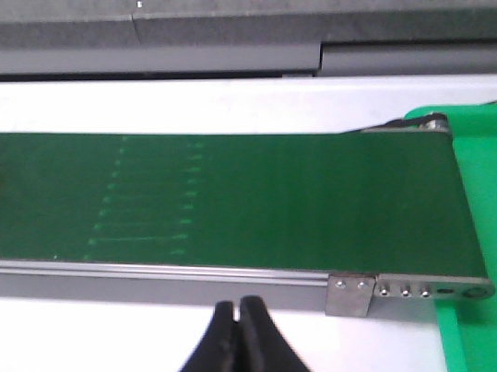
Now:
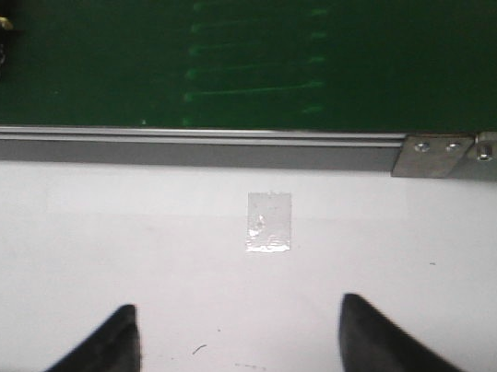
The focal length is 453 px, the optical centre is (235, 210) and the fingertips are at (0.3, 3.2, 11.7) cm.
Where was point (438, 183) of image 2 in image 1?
[361, 321]
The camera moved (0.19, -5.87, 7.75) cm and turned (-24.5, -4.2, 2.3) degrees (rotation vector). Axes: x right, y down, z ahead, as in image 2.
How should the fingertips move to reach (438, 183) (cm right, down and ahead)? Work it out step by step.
Same point in image 1: (361, 321)
Lens distortion: small
Without the rotation = (361, 321) rotated by (24.5, 4.2, -2.3) degrees = (397, 118)
Disparity in y = 118 - 183 = -65 px
Pixels from centre = 118 - 210 = -92 px
Depth = (focal length · move down - pixels from centre · move ahead) / disparity = (453 · (-5.87) - (-92) · 7.75) / (-65) = (-2659.11 - (-713)) / (-65) = -1946.11 / (-65) = 29.9 cm
Right of the camera = (x - centre x) · depth / focal length = (438 - 235) · 29.9 / 453 = 13.4 cm
Down from the camera = (y - centre y) · depth / focal length = (183 - 210) · 29.9 / 453 = -1.8 cm
Offset = (right, down, depth) - fingertips = (13.4, -1.8, 29.9) - (0.3, 3.2, 11.7) = (13.1, -5.0, 18.2) cm
Between the fingers? no
